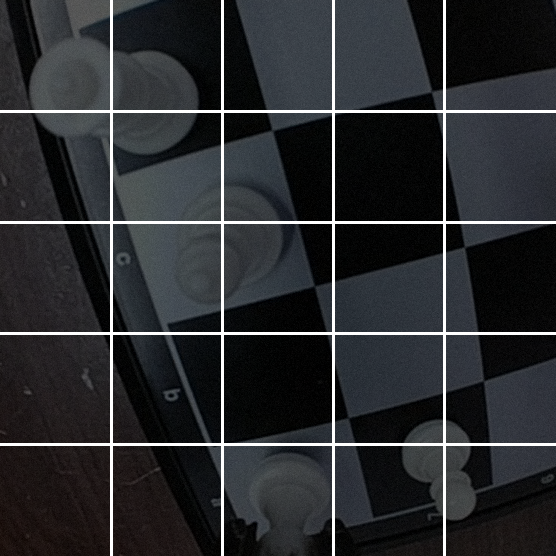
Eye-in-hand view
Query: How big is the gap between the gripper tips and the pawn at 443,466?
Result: ~0.038 metres
